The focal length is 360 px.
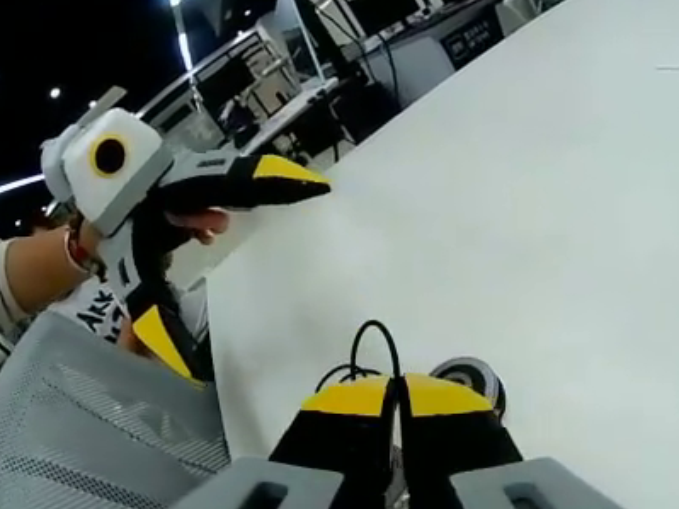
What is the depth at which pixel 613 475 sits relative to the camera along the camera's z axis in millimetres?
96

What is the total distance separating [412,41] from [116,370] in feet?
7.17

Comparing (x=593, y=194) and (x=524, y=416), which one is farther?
(x=593, y=194)

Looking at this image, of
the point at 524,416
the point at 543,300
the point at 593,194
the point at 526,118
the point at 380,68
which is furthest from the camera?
the point at 380,68

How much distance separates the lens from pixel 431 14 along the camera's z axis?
7.009ft

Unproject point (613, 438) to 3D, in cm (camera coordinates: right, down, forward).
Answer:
(11.3, 8.7, 10.8)

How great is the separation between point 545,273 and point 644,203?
0.09 metres

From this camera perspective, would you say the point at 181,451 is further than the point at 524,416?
Yes

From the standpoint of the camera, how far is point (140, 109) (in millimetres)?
4667

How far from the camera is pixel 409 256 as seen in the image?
301mm

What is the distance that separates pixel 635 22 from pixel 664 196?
47.0cm

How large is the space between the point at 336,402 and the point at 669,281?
0.18 meters

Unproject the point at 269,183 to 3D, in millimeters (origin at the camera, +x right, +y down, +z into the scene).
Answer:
(-43, -43, 216)

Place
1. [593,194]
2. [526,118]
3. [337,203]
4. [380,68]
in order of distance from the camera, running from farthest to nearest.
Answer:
[380,68] > [337,203] > [526,118] > [593,194]

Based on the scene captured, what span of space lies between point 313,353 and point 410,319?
0.282 feet

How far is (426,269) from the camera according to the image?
0.28 metres

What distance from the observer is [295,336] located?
315 millimetres

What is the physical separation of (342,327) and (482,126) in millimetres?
297

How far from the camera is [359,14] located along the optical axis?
2.17 metres

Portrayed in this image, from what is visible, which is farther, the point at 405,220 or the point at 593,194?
the point at 405,220

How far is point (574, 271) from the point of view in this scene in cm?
18.4

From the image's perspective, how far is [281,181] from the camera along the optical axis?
8.37 inches

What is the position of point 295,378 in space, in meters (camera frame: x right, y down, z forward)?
(-0.037, 0.099, 0.274)
